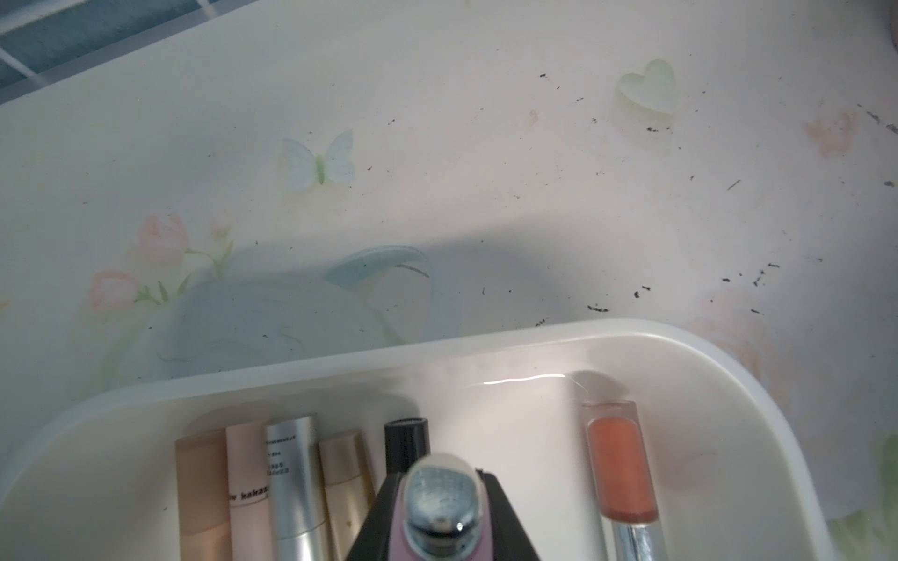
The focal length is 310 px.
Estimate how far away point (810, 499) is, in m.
0.089
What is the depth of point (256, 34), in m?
0.195
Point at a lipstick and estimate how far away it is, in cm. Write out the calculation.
Location: (625, 492)
Edge pixels: (595, 488), (650, 477)
Size in pixels = √((650 − 595)² + (488 − 477)²) = 56 px
Actual size ≈ 2.3 cm
Depth = focal length × actual size / size in pixels = 310 × 2.3 / 56 = 12.7 cm
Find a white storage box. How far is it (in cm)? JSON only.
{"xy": [500, 388], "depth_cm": 15.5}
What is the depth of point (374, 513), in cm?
7.5
